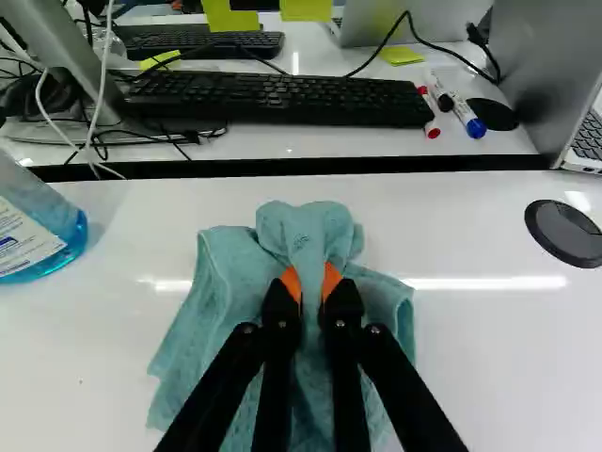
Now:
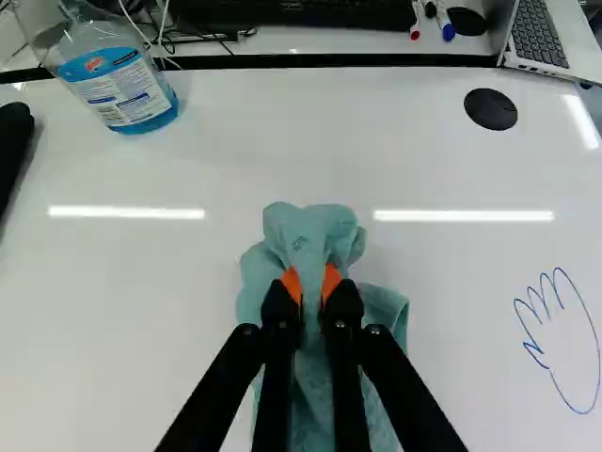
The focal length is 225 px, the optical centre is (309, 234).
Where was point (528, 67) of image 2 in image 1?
[595, 170]
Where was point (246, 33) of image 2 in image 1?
[212, 134]
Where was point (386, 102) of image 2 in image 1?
[411, 225]
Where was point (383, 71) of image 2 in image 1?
[399, 178]
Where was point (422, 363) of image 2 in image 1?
out of view
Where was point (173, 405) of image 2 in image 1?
out of view
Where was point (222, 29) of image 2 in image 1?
[182, 129]
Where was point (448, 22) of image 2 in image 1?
[473, 116]
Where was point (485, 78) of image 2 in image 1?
[541, 185]
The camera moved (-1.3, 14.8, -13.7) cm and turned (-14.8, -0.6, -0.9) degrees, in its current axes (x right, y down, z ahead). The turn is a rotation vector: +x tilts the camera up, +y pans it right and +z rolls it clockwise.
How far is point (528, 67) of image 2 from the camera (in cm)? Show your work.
Match in image 1: (595, 170)
Lens distortion: too large to triangulate
Depth by eye ≈ 37.4 cm
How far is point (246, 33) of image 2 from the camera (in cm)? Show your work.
Match in image 1: (212, 134)
Lens distortion: small
Without the rotation = (212, 134) rotated by (14.8, 0.6, 0.9) degrees = (201, 52)
Disparity in x = 201 − 246 = -45 px
Pixels from centre = 201 − 309 = -108 px
Depth = (focal length × move right − pixels from centre × move ahead) / disparity = (225 × (-1.3) − (-108) × (-13.7)) / (-45) = (-292.5 − 1479.6) / (-45) = -1772.1 / (-45) = 39.4 cm
